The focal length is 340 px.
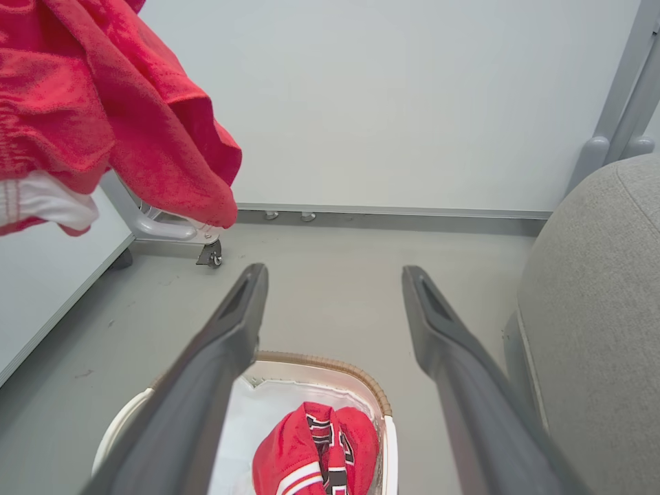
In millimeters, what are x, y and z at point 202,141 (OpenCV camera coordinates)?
(-69, -58, 180)

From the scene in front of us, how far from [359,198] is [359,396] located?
1.426 ft

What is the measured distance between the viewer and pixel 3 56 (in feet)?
0.365

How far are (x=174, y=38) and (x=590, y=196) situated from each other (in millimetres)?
668

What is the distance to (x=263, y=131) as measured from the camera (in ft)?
2.189

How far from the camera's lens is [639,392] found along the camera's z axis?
22.5cm

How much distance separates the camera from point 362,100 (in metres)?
0.590

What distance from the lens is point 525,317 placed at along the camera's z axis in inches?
17.04

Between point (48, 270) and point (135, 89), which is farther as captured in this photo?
point (48, 270)

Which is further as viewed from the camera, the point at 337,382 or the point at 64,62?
the point at 337,382

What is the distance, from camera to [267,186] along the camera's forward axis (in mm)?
754

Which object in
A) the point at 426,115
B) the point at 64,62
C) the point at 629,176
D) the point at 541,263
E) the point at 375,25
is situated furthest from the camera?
the point at 426,115

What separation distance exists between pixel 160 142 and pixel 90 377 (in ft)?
2.024

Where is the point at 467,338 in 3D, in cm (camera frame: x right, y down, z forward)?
(3.2, 2.2, 8.0)

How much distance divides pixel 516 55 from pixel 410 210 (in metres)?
0.324

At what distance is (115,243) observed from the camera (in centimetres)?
70.6

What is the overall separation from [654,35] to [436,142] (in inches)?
12.84

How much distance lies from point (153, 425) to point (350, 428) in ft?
1.076

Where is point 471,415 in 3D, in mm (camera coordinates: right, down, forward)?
(27, 32, 65)

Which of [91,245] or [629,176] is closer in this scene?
[629,176]

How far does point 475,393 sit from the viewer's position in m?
0.068

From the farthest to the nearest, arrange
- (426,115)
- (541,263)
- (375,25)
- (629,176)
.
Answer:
(426,115), (375,25), (541,263), (629,176)

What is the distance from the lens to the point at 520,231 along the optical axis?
29.01 inches
